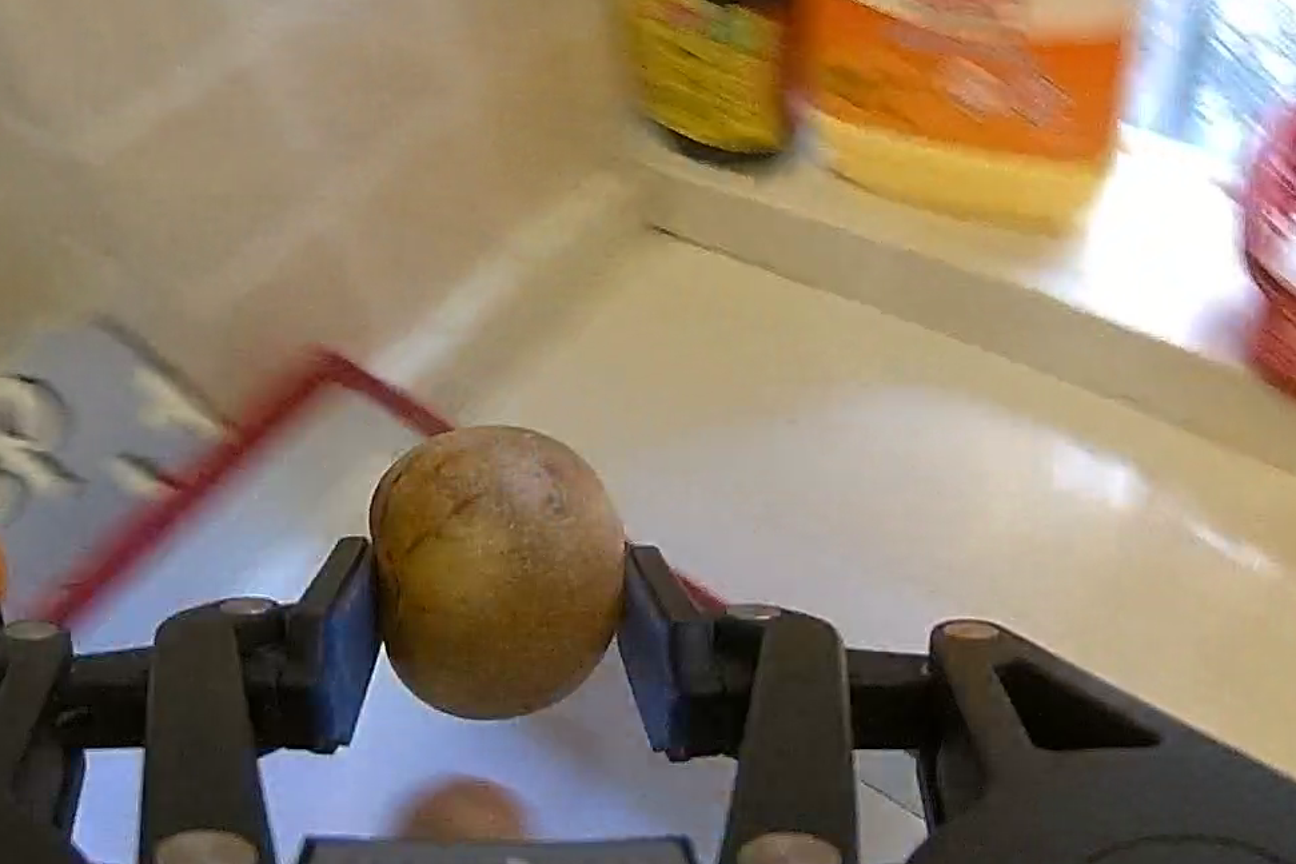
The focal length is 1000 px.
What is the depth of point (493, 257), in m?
0.43
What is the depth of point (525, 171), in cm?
42.2
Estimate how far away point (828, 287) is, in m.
0.44
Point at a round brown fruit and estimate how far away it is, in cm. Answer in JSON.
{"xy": [495, 568], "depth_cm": 11.7}
